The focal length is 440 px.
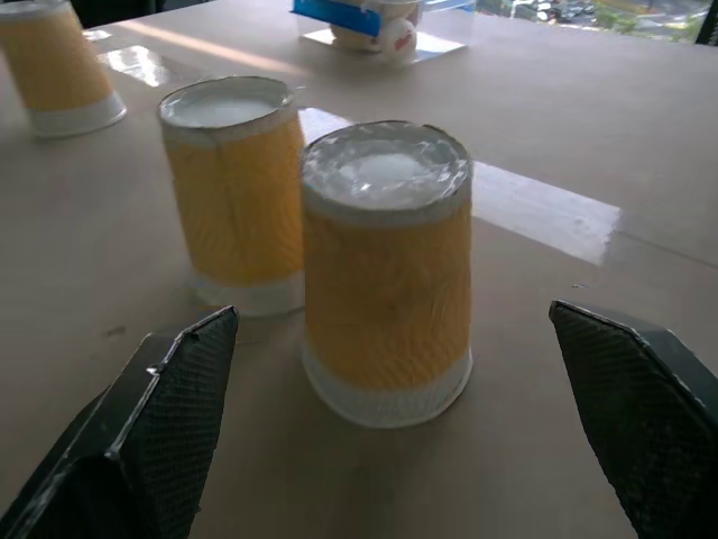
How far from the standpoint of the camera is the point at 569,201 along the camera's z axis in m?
0.25

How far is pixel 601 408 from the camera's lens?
0.268 ft

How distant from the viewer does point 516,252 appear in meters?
0.22

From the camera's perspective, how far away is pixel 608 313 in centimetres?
8.4

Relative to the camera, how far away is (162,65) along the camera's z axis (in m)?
0.50

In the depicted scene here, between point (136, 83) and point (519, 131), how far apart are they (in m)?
0.38

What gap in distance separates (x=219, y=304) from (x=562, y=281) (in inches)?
6.16

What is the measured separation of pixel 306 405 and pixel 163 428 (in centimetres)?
9.7

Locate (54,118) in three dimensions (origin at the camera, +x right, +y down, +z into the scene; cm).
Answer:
(-24.3, -12.5, 36.3)

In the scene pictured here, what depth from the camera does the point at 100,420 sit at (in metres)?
0.06

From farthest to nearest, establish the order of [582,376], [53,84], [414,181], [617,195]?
[53,84]
[617,195]
[414,181]
[582,376]

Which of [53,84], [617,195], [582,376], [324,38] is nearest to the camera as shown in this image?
[582,376]

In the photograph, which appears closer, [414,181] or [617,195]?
[414,181]

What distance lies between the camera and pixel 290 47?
51.4 cm

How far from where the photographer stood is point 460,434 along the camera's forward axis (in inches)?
5.78

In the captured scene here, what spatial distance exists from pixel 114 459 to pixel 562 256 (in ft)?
0.68

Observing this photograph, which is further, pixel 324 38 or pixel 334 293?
pixel 324 38

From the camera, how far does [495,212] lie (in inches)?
9.59

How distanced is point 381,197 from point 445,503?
3.60 inches

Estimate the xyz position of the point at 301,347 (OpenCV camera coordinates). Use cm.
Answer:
(-2.0, 3.1, 17.9)

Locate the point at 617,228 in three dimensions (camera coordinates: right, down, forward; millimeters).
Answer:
(138, -22, 228)
